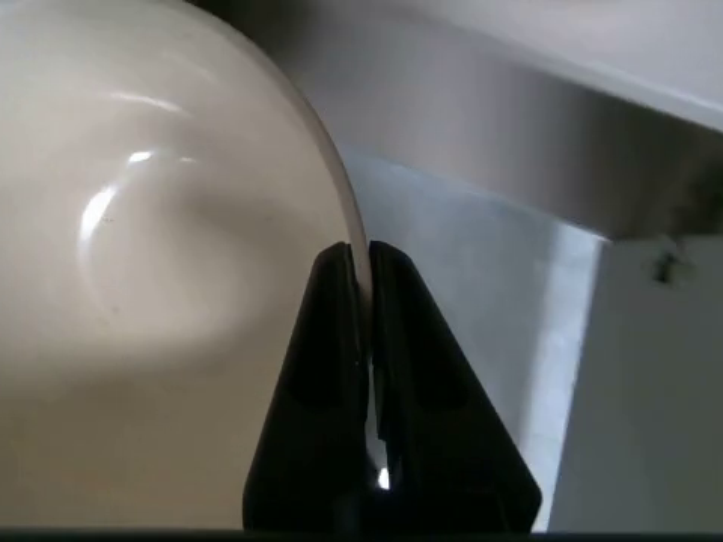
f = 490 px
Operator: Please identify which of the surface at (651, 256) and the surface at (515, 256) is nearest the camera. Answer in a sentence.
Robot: The surface at (651, 256) is nearer.
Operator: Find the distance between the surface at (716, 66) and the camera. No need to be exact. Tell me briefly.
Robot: Looks like 8in.
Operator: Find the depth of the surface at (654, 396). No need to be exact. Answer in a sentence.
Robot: I'd say 16in.
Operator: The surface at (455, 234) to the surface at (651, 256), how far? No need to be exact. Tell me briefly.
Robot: Roughly 8in.
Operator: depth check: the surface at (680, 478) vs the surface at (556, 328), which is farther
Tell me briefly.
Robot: Looks like the surface at (556, 328).
